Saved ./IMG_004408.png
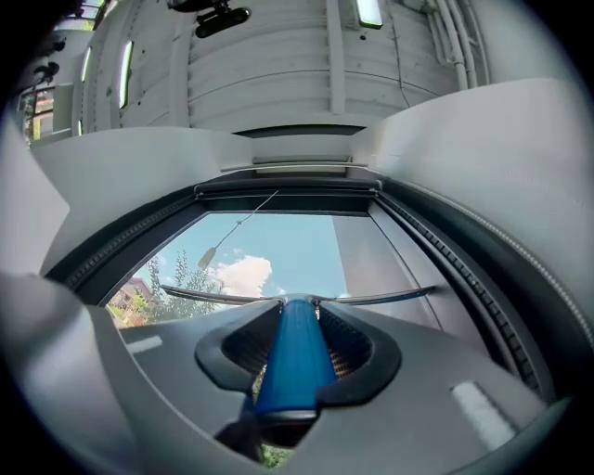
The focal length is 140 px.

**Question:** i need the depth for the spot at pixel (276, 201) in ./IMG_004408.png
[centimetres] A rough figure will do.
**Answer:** Close to 46 centimetres.

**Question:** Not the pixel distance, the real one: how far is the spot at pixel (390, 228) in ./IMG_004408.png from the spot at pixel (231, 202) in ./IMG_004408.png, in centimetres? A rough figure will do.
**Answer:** That's roughly 51 centimetres.

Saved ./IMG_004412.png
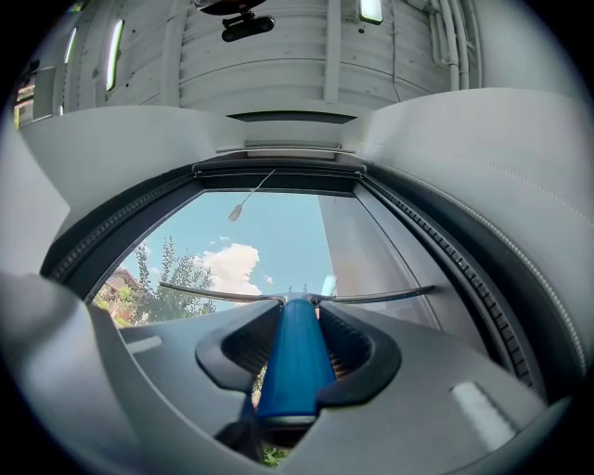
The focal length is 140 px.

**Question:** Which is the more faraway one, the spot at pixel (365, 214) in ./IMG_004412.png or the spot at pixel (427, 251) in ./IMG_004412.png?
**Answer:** The spot at pixel (365, 214) in ./IMG_004412.png is the farther one.

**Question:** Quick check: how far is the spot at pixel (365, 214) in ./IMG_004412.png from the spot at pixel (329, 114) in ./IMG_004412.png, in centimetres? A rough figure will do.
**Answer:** roughly 110 centimetres

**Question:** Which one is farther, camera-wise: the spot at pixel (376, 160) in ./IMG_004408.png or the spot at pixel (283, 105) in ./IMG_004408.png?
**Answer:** I think the spot at pixel (283, 105) in ./IMG_004408.png.

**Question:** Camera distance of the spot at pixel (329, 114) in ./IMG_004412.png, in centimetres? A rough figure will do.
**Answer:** Depth: 97 centimetres.

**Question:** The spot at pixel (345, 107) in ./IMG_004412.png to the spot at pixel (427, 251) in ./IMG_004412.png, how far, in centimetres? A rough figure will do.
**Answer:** 133 centimetres

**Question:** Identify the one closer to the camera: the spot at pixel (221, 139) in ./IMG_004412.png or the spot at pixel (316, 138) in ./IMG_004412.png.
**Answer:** The spot at pixel (221, 139) in ./IMG_004412.png sits closer.

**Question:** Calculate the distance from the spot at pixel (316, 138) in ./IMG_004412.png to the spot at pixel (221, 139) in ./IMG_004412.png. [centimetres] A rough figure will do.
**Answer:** My estimate is 72 centimetres.

